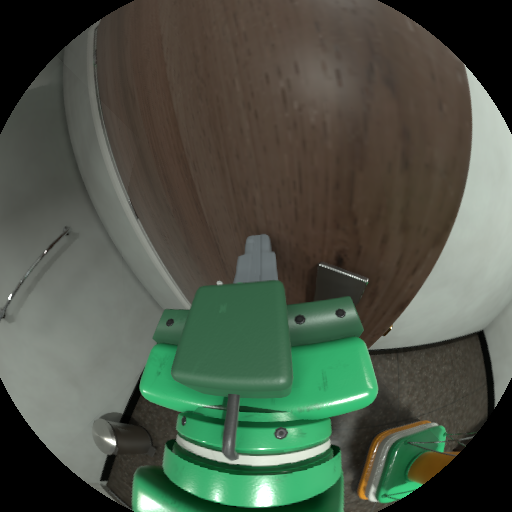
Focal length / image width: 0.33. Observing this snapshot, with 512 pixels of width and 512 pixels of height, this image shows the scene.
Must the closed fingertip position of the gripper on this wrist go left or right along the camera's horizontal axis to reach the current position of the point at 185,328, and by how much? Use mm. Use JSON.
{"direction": "left", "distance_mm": 24}

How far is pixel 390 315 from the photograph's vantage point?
10.6 cm

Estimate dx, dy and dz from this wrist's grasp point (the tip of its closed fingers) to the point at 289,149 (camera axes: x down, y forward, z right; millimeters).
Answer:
(-57, -69, 17)

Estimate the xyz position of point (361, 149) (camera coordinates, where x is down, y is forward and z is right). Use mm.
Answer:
(-54, 63, 53)

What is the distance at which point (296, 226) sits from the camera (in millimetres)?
124

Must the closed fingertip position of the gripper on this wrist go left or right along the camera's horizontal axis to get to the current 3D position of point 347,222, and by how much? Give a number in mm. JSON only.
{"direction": "right", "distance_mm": 53}

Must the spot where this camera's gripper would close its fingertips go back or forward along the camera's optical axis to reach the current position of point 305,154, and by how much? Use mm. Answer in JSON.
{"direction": "back", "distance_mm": 73}

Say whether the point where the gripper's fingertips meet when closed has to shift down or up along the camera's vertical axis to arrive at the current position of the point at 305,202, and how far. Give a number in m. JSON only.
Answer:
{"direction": "up", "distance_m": 0.028}

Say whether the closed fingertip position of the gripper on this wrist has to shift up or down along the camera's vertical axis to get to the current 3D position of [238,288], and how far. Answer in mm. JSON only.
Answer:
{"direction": "down", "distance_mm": 18}

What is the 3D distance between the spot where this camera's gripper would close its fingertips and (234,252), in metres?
0.058

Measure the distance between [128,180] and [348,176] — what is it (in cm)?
57.2

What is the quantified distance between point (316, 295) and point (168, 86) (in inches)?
10.43

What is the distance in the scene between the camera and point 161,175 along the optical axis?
8.58 inches

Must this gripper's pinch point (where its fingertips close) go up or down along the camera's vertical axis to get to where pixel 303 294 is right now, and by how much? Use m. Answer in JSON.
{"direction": "down", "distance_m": 0.047}

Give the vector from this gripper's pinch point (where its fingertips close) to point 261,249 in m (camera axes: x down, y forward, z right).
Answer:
(0.003, -0.029, 0.001)

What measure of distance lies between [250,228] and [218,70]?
0.473ft

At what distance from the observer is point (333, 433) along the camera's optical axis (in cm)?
51.8

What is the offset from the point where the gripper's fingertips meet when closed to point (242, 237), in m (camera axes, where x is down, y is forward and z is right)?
(-0.012, 0.020, -0.018)

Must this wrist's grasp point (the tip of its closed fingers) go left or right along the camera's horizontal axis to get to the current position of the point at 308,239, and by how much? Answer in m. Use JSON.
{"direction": "right", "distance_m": 0.036}

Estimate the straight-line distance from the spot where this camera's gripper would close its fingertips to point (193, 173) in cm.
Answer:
11.0
